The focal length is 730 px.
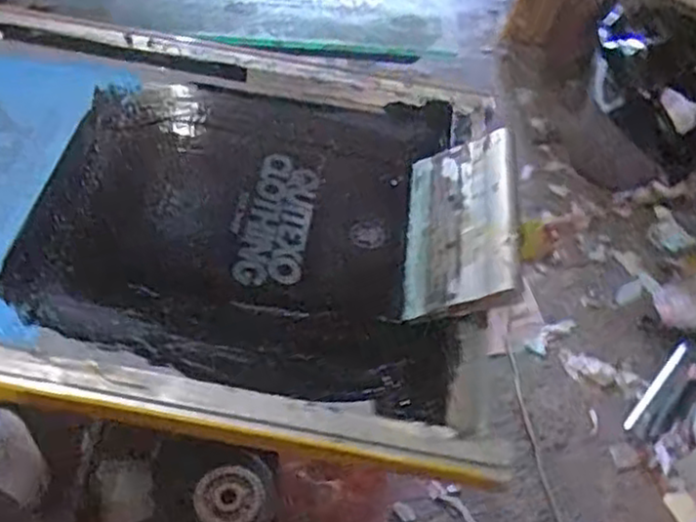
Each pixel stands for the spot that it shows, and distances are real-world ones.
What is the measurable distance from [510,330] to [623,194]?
0.602m

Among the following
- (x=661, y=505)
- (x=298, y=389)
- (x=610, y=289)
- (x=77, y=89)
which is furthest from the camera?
(x=610, y=289)

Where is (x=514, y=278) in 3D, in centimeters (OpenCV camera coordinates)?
(15.3, 1.7, 69.4)

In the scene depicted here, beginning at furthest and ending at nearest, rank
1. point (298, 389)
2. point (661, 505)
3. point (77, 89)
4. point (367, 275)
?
point (661, 505)
point (77, 89)
point (367, 275)
point (298, 389)

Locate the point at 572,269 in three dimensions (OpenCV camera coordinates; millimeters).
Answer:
(585, 24, 1973)

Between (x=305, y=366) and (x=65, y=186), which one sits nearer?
(x=305, y=366)

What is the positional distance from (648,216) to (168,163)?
1.606 metres

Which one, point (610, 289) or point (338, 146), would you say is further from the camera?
point (610, 289)

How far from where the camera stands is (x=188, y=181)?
0.808 metres

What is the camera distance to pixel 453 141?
885mm

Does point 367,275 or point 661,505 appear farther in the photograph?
point 661,505

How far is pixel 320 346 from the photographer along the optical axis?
708 millimetres

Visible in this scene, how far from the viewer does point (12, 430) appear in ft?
4.298

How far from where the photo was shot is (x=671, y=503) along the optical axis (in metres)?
1.531

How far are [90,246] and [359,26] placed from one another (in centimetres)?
59.4

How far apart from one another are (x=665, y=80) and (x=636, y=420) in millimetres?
826

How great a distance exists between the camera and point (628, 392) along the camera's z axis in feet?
5.621

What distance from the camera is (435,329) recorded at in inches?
28.03

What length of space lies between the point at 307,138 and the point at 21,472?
2.943ft

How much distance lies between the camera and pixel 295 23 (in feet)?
3.620

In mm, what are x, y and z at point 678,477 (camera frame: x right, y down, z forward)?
(675, 446, 1552)

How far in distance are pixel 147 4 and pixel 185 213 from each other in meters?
0.554

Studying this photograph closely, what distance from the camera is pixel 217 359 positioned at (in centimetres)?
67.2
